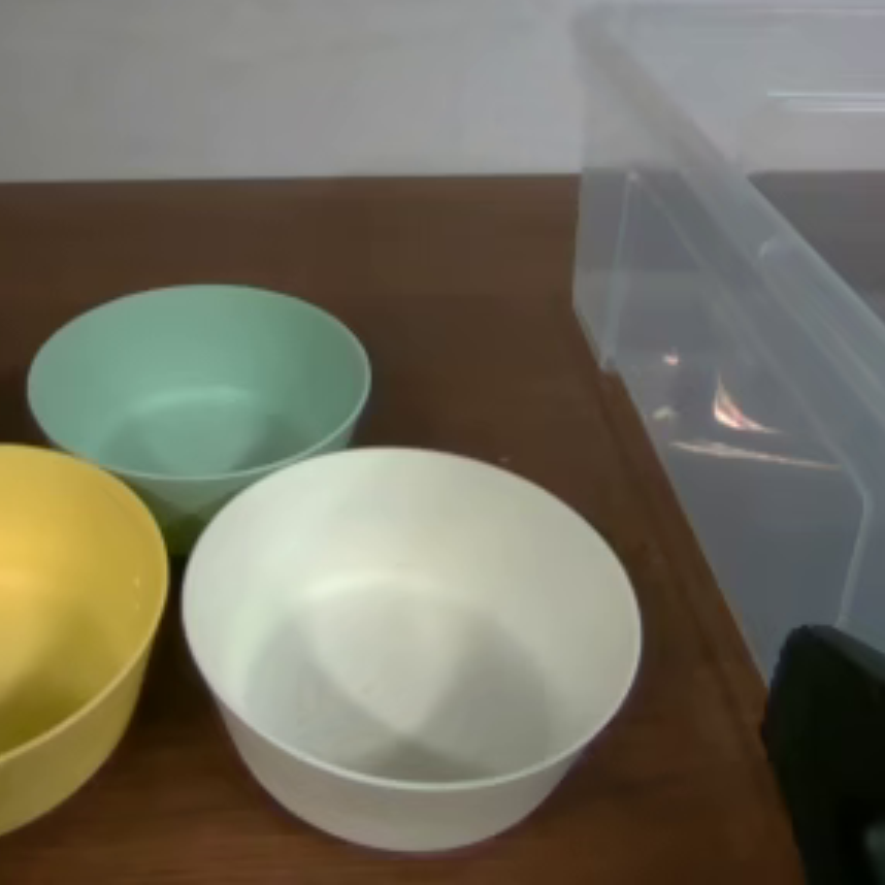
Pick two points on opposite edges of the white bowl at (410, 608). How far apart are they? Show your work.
Actual size ≈ 11.6 cm
Edge pixels: (269, 788), (531, 482)
Size in the image = √((531 - 269)² + (788 - 482)²) = 403 px
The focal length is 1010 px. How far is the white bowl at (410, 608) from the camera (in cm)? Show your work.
Depth = focal length × actual size / size in the image = 1010 × 11.6 / 403 = 29.1 cm
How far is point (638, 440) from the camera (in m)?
0.40
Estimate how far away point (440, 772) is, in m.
0.28
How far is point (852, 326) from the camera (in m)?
0.22
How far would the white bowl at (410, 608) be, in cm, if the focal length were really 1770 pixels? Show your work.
Depth = focal length × actual size / size in the image = 1770 × 11.6 / 403 = 50.9 cm
